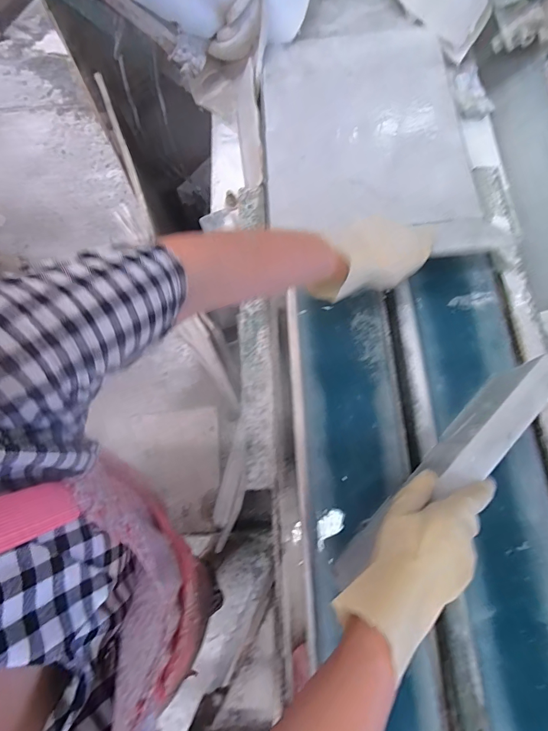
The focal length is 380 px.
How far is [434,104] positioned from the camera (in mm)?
611

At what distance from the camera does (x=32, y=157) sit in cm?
170.0

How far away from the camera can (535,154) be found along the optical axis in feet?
2.275

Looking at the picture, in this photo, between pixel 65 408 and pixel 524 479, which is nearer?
pixel 65 408

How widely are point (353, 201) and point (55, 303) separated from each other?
492 mm

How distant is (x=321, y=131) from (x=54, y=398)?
600 millimetres

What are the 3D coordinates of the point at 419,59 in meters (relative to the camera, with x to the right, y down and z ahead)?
(0.249, -0.523, 0.641)

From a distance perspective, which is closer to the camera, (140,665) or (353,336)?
(140,665)

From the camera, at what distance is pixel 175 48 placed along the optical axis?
0.659 metres

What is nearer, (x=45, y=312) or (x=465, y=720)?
(x=45, y=312)

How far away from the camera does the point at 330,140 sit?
0.603m

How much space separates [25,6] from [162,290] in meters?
2.645

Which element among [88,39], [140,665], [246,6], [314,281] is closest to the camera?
[140,665]

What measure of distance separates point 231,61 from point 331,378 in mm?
642

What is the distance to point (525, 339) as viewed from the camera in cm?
49.4

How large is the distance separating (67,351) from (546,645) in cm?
52.8

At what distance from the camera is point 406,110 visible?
609mm

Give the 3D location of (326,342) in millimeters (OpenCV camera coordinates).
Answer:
(70, -31, 513)

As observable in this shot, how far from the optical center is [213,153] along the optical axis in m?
0.701

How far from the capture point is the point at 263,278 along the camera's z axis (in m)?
0.328

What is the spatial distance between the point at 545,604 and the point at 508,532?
7.2 cm

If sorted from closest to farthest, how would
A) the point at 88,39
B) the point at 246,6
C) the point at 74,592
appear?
the point at 74,592
the point at 246,6
the point at 88,39

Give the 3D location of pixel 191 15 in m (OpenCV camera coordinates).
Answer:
(-0.141, -0.598, 0.639)
